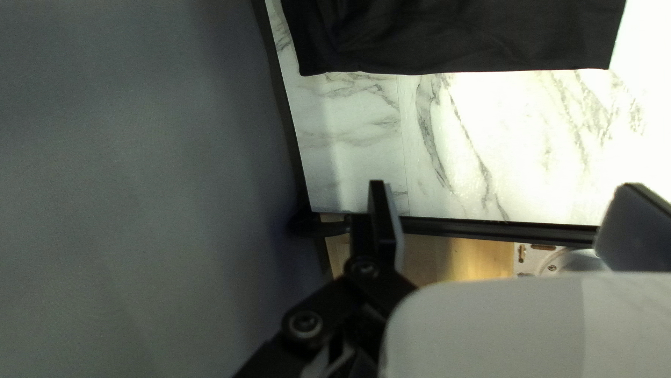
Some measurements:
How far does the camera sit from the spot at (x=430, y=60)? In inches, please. 16.7 inches
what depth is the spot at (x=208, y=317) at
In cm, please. 44.6 centimeters
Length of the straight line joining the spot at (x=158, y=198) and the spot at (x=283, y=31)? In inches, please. 10.2 inches
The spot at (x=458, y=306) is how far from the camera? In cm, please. 7.2 centimeters
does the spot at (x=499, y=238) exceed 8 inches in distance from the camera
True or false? true
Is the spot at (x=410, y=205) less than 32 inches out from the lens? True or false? true
